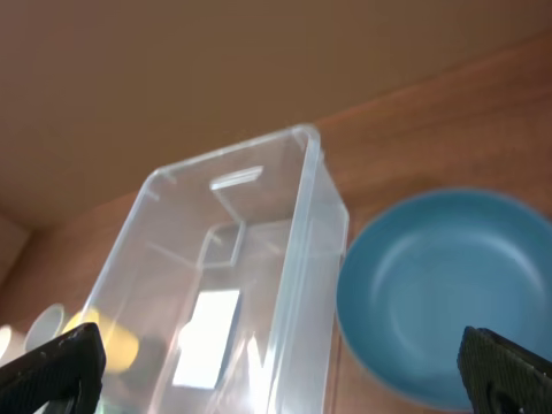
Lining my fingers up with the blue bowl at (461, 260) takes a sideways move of 17.1 centimetres right.
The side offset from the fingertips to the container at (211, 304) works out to 11.2 centimetres left.
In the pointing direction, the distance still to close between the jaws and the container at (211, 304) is 33.6 centimetres.
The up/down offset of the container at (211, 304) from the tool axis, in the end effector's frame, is 26.3 centimetres down.
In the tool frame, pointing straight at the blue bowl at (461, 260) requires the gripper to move down.
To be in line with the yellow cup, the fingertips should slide 20.7 centimetres left.
